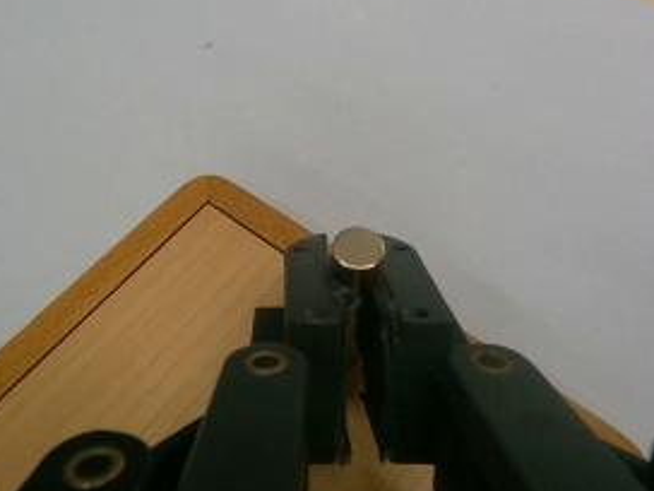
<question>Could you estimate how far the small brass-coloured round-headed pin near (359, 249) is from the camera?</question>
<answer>Depth: 3.7 in.</answer>
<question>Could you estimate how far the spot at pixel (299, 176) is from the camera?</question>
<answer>Depth: 6.4 in.</answer>
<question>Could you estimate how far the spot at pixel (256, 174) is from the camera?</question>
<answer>Depth: 6.4 in.</answer>
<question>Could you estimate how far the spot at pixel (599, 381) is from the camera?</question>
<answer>Depth: 5.3 in.</answer>
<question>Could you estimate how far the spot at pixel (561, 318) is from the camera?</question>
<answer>Depth: 5.6 in.</answer>
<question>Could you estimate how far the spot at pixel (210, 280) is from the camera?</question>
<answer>Depth: 4.7 in.</answer>
